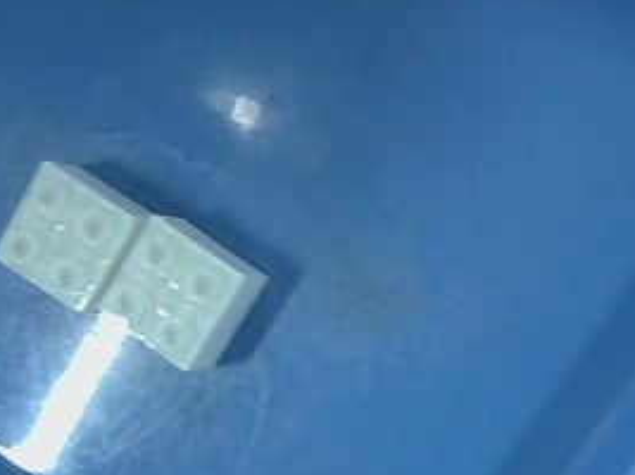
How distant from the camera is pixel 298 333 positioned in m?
0.321

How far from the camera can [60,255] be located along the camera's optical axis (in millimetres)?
321

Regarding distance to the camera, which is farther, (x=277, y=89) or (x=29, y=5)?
(x=29, y=5)

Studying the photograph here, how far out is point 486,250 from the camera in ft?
1.002

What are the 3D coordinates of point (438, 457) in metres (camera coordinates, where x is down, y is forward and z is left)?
(0.062, 0.307, -0.034)

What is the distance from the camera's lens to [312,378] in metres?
0.319

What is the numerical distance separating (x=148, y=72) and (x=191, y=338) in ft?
0.267

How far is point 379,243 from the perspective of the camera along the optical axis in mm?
315

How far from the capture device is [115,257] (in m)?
0.319

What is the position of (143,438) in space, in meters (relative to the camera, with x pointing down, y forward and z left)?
(0.060, 0.334, 0.052)

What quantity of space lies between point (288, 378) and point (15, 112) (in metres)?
0.116

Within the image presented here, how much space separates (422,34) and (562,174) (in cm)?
5.5

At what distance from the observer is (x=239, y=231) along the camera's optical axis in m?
0.328

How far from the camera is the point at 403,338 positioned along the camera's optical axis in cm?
31.1

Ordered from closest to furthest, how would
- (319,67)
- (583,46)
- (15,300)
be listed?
(583,46) < (319,67) < (15,300)

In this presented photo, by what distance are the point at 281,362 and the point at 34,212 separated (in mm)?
80

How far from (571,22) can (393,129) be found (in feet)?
0.185

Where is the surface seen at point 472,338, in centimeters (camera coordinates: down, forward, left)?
(2.8, 30.6, -4.3)

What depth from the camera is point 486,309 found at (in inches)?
12.00

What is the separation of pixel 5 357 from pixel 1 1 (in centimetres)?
10.6

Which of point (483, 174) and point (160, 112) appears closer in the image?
point (483, 174)

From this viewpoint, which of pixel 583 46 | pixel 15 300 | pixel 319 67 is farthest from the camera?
pixel 15 300

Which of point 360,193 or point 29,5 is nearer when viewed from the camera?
point 360,193
